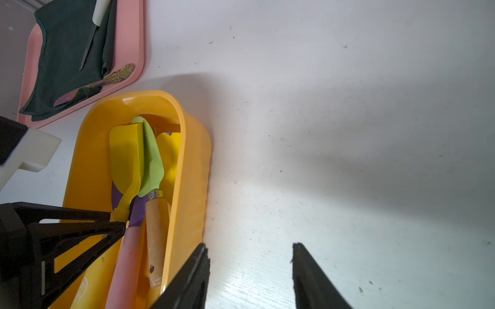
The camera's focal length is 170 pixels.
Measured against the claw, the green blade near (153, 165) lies left.
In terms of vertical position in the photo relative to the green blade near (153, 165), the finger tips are further down.
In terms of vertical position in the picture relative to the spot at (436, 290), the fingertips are further up.
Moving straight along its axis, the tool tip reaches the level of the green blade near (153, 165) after 11.6 centimeters.
